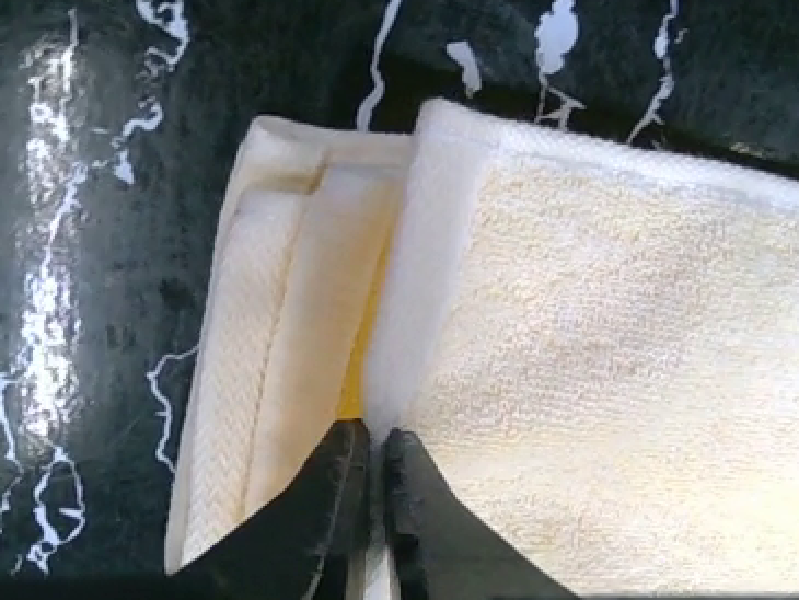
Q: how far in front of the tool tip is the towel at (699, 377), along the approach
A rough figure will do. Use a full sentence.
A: The along-axis distance from the fingertips to the towel at (699, 377) works out to 3 cm.
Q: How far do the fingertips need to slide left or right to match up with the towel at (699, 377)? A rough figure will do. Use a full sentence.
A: Lining my fingers up with the towel at (699, 377) takes a sideways move of 7 cm to the right.
